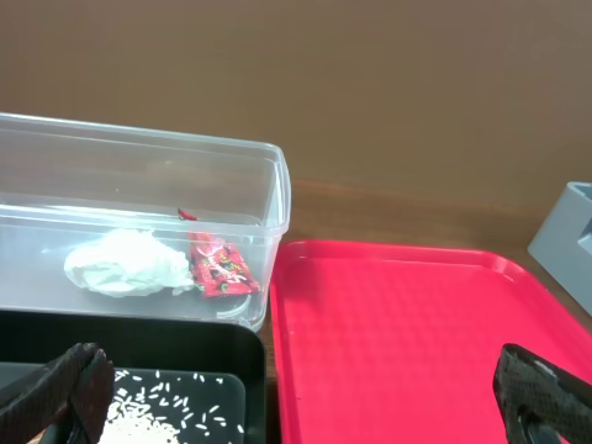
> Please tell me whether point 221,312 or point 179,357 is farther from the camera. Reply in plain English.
Point 221,312 lies farther out.
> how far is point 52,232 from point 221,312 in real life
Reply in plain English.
Approximately 14.0 cm.
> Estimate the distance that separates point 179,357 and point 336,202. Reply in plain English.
I'd say 32.9 cm.
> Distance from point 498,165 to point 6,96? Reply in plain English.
It comes to 71.5 cm.
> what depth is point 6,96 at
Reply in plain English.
The camera is 54.2 cm from point 6,96.
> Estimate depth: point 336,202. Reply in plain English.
Around 55.8 cm.
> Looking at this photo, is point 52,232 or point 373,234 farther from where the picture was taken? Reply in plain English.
I think point 373,234.
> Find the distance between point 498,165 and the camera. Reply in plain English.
Depth: 61.6 cm.
